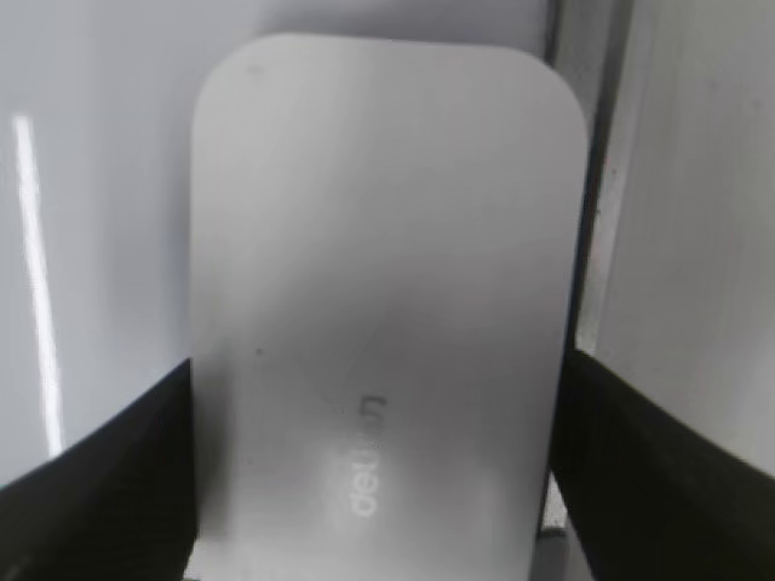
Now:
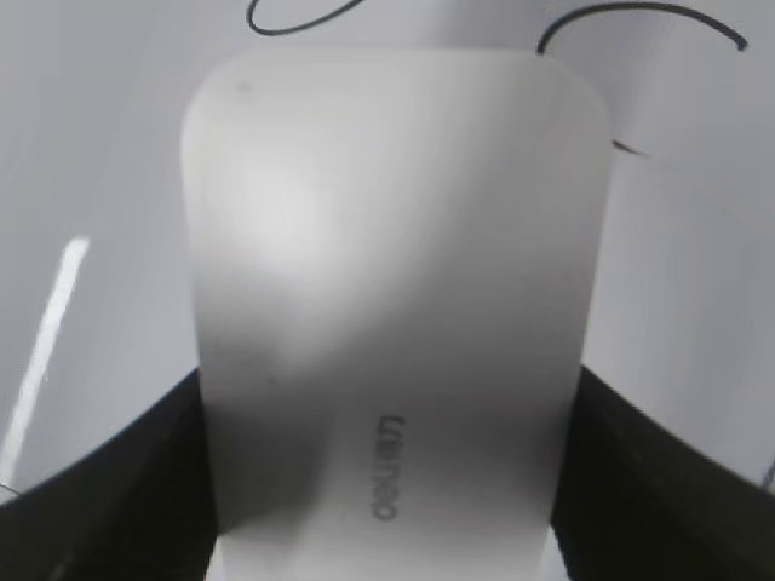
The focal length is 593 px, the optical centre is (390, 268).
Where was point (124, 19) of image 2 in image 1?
out of view
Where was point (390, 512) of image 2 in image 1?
moved
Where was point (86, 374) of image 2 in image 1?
out of view
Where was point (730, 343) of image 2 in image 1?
out of view
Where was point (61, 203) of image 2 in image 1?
out of view
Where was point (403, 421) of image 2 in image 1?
moved
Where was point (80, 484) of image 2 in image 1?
on the gripper
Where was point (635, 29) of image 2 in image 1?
out of view
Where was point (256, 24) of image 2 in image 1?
out of view
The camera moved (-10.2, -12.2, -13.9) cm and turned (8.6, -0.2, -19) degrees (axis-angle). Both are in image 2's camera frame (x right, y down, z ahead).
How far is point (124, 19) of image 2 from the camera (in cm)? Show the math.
In image 1: out of view, so can't triangulate
Depth by eye ≈ 28.8 cm
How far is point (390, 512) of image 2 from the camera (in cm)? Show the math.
In image 1: it moved, so can't triangulate
Depth by eye ≈ 9.9 cm
